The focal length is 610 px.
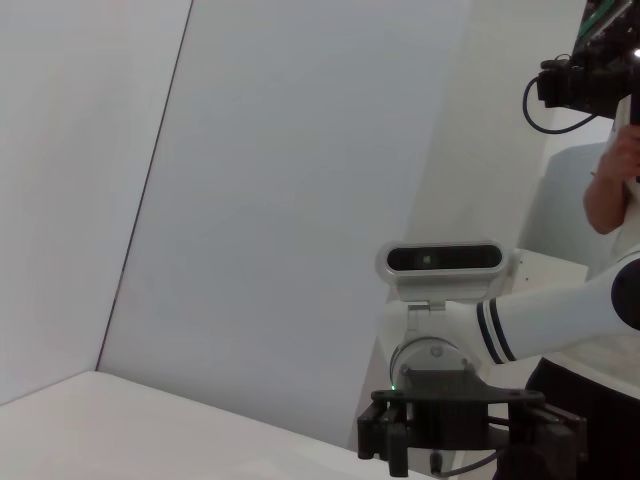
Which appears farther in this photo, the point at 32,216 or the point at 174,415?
the point at 174,415

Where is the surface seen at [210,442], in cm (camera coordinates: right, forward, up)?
(-12.7, 75.8, -24.7)

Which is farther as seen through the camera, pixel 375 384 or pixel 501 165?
pixel 501 165

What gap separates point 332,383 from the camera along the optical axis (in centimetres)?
91.7

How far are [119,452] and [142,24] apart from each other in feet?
1.728

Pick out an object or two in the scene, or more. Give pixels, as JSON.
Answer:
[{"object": "person", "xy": [609, 179]}]

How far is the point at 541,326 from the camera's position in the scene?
54.8cm

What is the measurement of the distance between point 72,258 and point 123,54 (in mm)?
265

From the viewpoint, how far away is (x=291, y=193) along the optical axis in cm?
92.1

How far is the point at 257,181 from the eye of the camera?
0.924 m

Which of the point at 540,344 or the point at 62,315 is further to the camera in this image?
the point at 62,315

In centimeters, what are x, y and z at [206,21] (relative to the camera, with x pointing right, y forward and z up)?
(-16.0, 91.6, 33.1)

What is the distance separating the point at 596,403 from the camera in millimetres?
1001

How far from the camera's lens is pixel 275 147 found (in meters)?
0.922

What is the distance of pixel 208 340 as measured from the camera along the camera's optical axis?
0.922 m

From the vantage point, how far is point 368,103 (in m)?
0.914

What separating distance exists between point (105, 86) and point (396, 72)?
415 millimetres

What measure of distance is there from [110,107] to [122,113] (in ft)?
0.108
